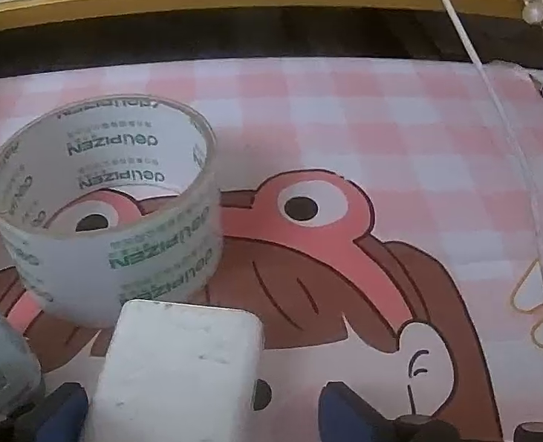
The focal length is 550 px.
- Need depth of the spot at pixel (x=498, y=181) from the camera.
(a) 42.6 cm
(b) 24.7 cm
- b
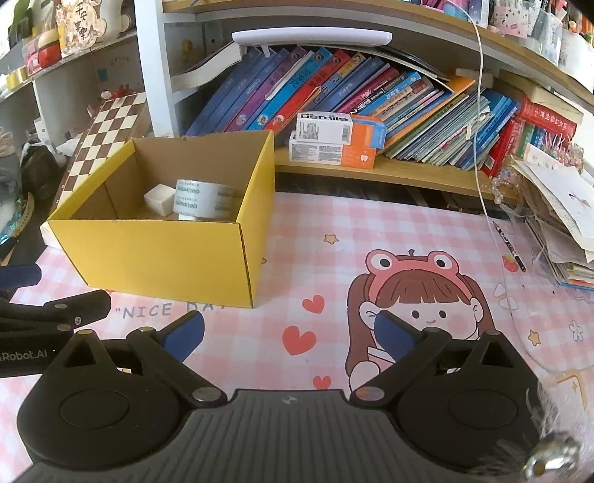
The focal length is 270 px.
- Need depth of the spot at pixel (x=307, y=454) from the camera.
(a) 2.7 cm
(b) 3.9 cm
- b
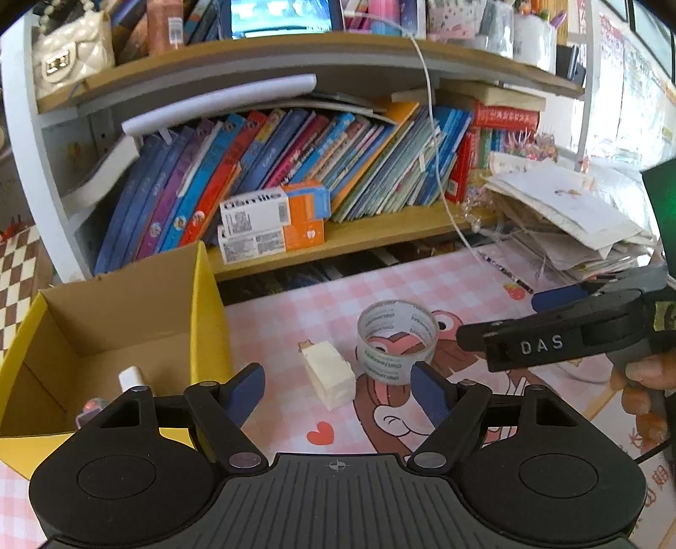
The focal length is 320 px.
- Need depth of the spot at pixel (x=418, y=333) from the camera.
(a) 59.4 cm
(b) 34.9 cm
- b
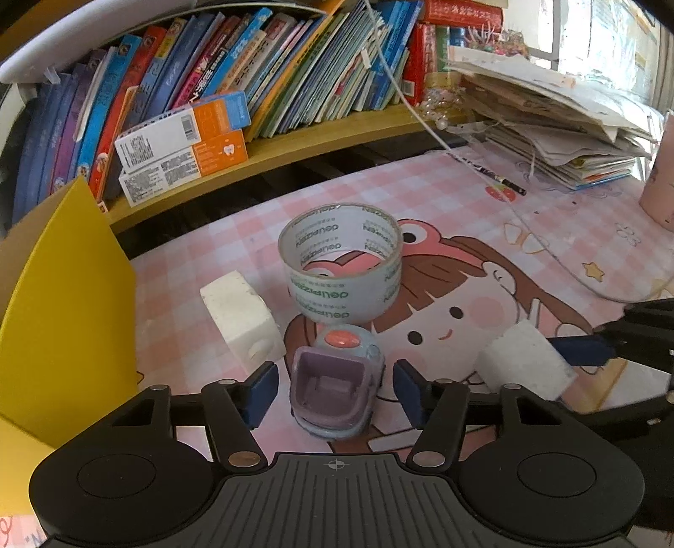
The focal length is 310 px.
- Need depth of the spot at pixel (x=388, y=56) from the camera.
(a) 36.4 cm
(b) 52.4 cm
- a
